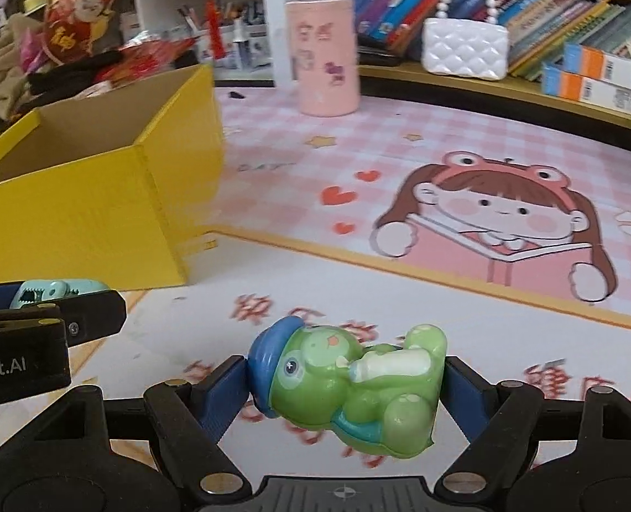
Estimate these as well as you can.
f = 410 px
Input: Where in the image can you see the white quilted purse?
Output: (464, 47)
Input: Is there a pink cartoon desk mat in view?
Output: Yes.
Input: How distant is the pink cylinder holder at (326, 56) from the spot at (528, 58)?
Output: ~30.1 centimetres.
Input: Give a pixel on a green frog toy, and its distance along the optical axis in centimeters.
Output: (356, 389), 11.7 centimetres
